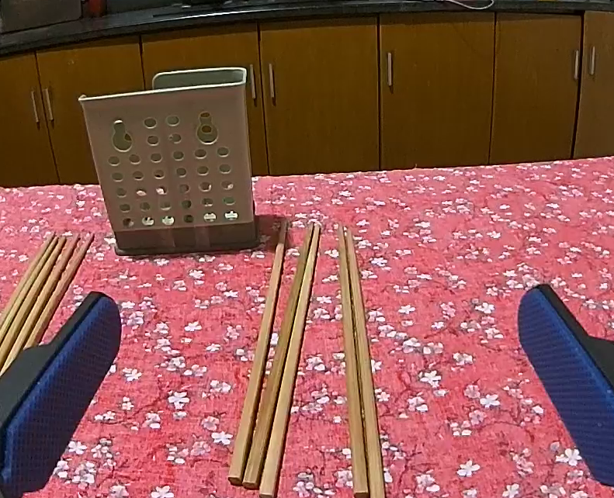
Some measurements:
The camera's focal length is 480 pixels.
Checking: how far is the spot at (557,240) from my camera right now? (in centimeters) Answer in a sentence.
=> The camera sees the spot at (557,240) at a depth of 38.3 centimeters.
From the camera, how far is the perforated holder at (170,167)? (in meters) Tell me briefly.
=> The depth of the perforated holder at (170,167) is 0.363 meters.
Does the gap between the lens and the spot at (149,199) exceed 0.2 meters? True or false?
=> true
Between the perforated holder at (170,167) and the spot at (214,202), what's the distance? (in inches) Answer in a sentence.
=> Taking depth into account, the perforated holder at (170,167) and the spot at (214,202) are 1.8 inches apart.
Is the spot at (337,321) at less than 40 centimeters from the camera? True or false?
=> true
